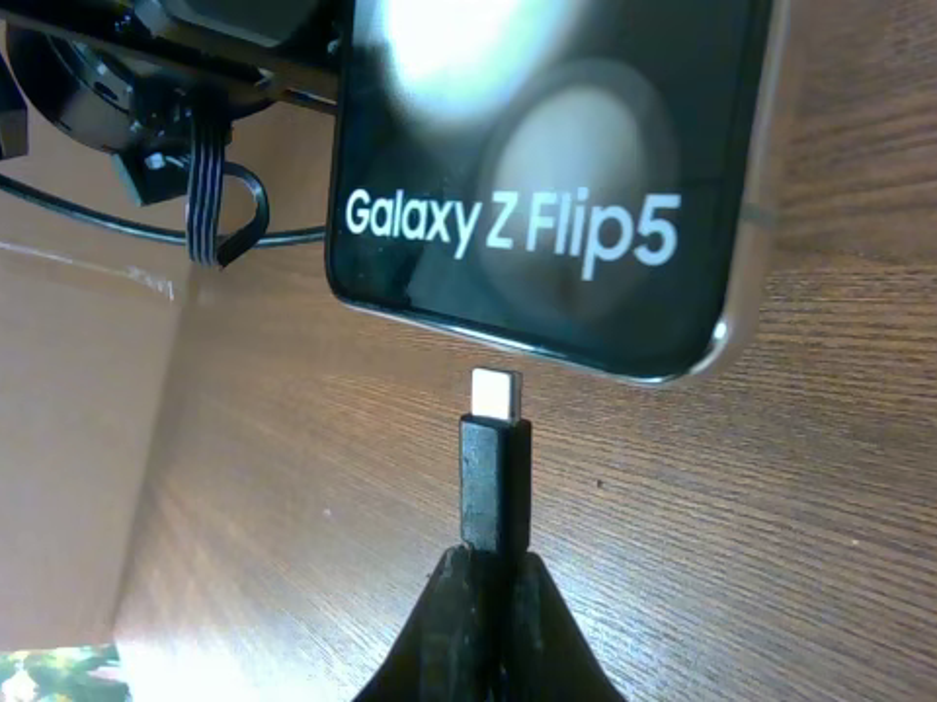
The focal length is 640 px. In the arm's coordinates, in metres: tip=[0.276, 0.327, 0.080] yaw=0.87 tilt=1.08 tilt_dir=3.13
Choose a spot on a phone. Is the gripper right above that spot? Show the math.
Phone: at (563, 125)
Going straight down, the gripper lands at: (794, 572)
Gap right in the image ≈ 0.036 m, after correcting for the viewing angle (in raw pixels, the point is left of the landing spot)
Gap up in the image ≈ 0.050 m
Image right, in the arm's axes = (cos(yaw), sin(yaw)) = (cos(0.87), sin(0.87)) = (0.645, 0.764)
Image up, in the arm's axes = (-sin(yaw), cos(yaw)) = (-0.764, 0.645)
Move = gap right × image right + gap up × image up = 0.036 × (0.645, 0.764) + 0.050 × (-0.764, 0.645) = (-0.015, 0.060) m
New position = tip + move = (0.276, 0.327) + (-0.015, 0.060) = (0.261, 0.387) m
Length of the move = √((-0.015)² + 0.060²) = 0.062 m
Lined up (within 0.02 m)? 0.062 ≥ 0.02, so no
